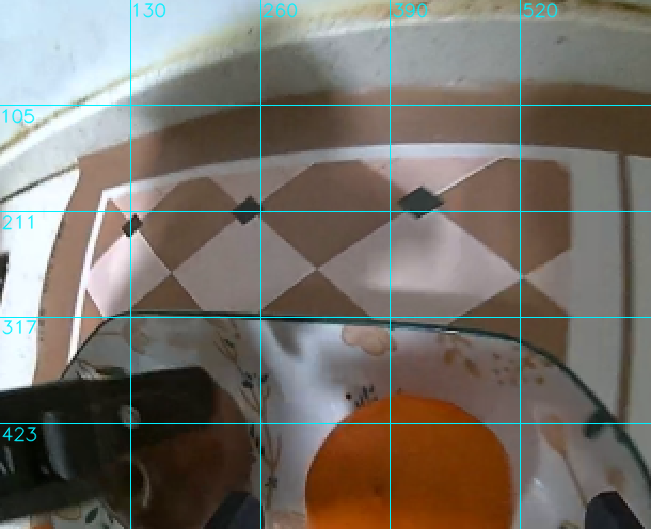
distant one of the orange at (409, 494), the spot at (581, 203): spot at (581, 203)
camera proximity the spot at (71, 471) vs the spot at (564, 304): spot at (71, 471)
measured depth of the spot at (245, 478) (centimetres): 15.9
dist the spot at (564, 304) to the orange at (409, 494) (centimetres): 9.6
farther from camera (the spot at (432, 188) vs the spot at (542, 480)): spot at (432, 188)
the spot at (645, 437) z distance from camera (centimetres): 12.4
